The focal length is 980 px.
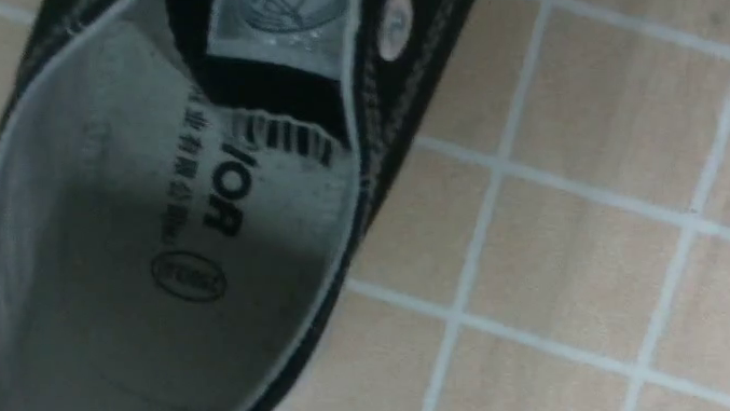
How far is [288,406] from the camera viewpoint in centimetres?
25.4

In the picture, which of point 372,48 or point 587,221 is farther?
point 587,221

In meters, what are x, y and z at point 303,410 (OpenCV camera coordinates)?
(-0.016, 0.053, 0.253)

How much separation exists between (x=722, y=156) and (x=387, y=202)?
81mm

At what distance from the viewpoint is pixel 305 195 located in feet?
0.748

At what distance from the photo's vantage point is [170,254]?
23.4 cm

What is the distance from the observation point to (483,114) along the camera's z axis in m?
0.235

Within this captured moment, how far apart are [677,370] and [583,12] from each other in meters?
0.090

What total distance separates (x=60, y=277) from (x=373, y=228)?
0.074 meters

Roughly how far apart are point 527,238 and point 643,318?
3.5 centimetres

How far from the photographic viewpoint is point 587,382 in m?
0.241

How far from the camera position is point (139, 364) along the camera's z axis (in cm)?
23.0

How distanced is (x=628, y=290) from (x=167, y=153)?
0.115 metres

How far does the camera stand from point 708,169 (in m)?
0.230

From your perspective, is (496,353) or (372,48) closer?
(372,48)

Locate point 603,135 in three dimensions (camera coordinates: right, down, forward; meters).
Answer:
(0.057, -0.017, 0.232)

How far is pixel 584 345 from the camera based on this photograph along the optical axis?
240 millimetres

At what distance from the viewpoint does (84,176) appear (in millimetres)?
229

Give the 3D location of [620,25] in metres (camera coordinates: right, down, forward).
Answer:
(0.059, -0.042, 0.228)

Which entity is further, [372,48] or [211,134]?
[211,134]
